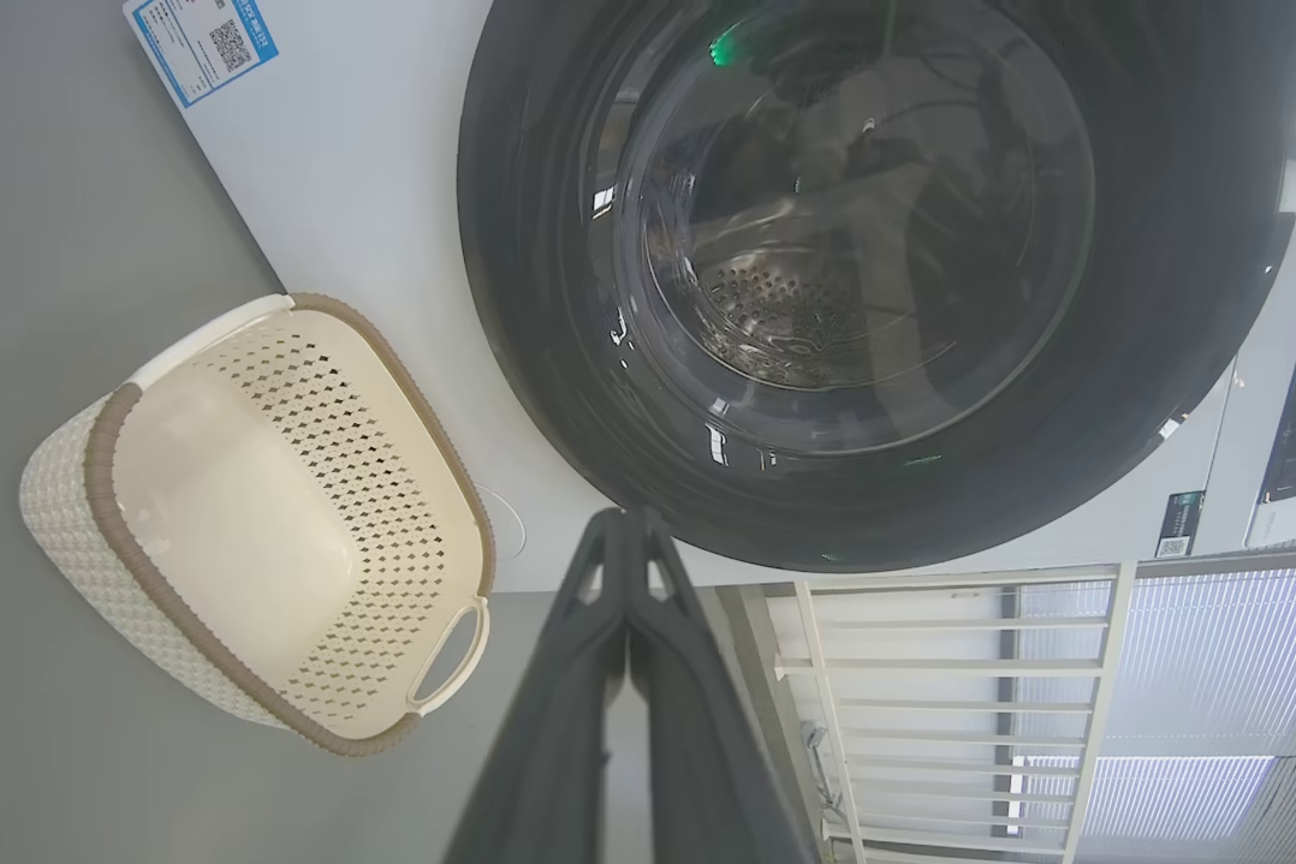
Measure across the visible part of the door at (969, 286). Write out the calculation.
Actual size ~ 43.1 cm
Opposite edges: (470, 286), (1253, 286)
Size in pixels = 1253 - 470 = 783 px
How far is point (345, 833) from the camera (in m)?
0.485
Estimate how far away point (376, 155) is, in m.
0.385
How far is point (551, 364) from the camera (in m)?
0.401
